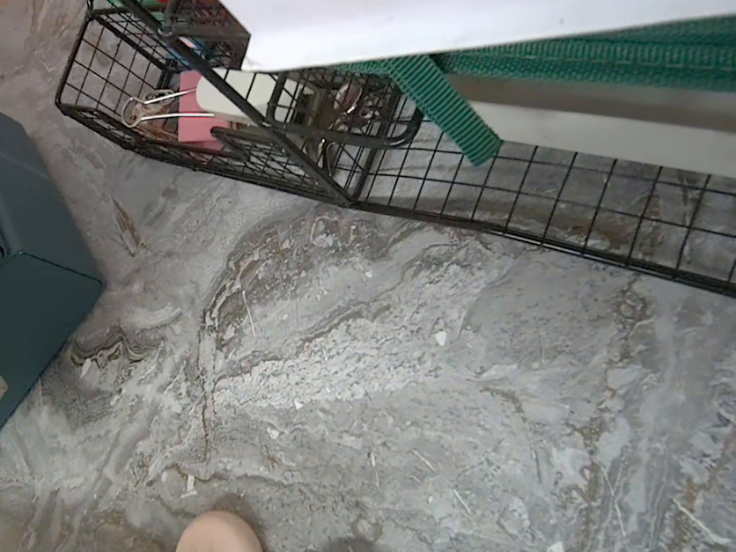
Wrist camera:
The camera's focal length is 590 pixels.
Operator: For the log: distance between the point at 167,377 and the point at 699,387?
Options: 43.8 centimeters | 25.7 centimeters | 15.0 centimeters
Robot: 25.7 centimeters
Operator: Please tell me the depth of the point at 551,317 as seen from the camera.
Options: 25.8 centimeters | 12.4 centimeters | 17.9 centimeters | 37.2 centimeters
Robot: 25.8 centimeters
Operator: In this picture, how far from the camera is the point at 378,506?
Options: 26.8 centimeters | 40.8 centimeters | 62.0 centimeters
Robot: 26.8 centimeters
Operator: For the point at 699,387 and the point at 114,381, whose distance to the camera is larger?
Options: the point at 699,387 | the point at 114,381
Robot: the point at 114,381
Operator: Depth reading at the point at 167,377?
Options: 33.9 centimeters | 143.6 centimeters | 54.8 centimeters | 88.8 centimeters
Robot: 33.9 centimeters
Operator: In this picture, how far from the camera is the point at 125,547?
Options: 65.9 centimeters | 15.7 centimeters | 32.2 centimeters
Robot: 32.2 centimeters
